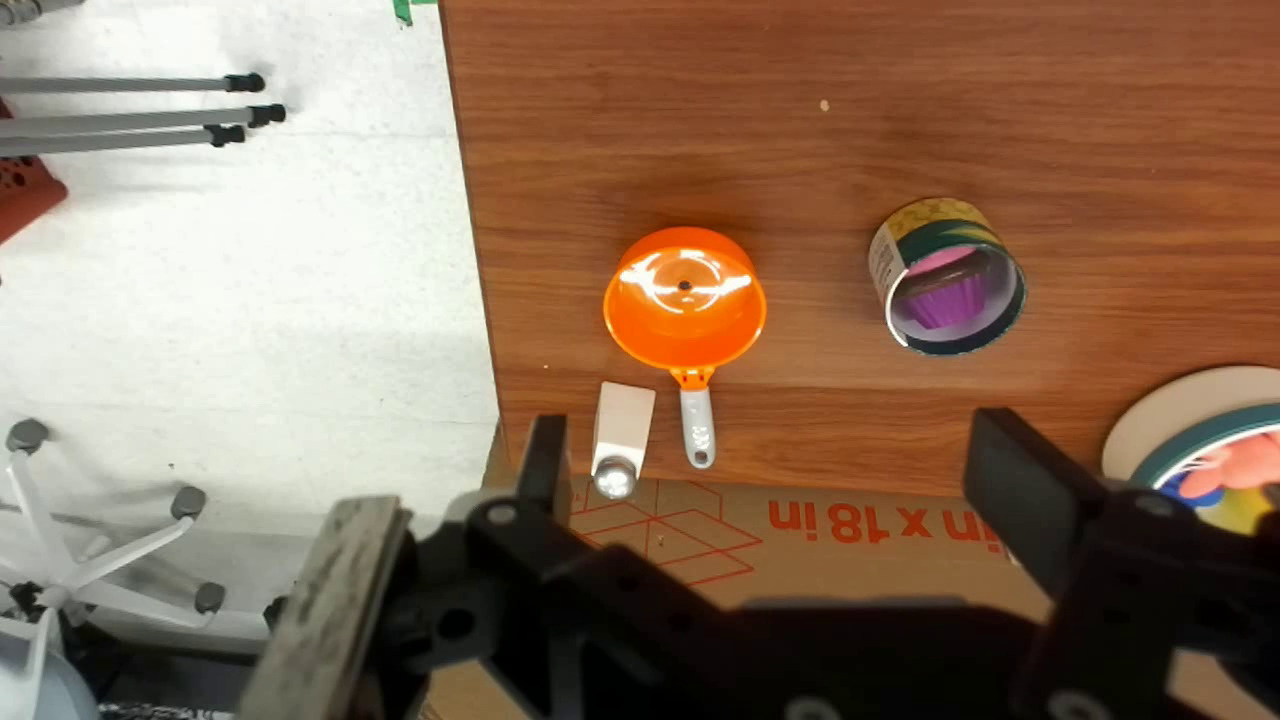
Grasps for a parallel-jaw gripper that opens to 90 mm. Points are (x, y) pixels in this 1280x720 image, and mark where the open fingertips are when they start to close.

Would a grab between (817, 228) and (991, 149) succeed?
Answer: No

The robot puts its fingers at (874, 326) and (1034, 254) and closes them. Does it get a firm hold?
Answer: Yes

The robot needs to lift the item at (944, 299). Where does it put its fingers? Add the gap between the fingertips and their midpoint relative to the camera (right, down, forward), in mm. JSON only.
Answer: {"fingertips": [[862, 307], [1024, 231]], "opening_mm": 88, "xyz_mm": [161, -48, 392]}

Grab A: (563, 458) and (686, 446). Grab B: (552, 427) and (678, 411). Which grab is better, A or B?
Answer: A

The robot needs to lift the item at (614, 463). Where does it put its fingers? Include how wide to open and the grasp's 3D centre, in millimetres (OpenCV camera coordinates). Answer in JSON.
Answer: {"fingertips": [[584, 441], [653, 453]], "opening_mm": 42, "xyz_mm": [-12, 53, 446]}

